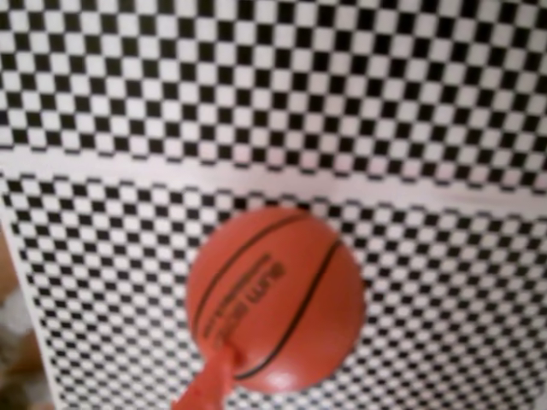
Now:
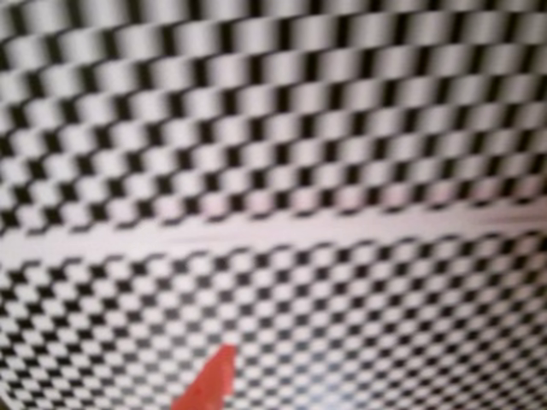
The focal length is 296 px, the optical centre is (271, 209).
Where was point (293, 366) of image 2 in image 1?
hidden
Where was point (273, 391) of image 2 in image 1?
hidden
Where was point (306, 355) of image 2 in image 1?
hidden
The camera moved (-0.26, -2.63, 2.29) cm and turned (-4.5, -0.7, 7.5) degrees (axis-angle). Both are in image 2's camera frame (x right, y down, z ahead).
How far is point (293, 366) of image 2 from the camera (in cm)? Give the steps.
Match in image 1: hidden, so can't triangulate
Estimated depth ≈ 13.8 cm
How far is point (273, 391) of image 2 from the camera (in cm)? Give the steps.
Match in image 1: hidden, so can't triangulate
Estimated depth ≈ 14.7 cm
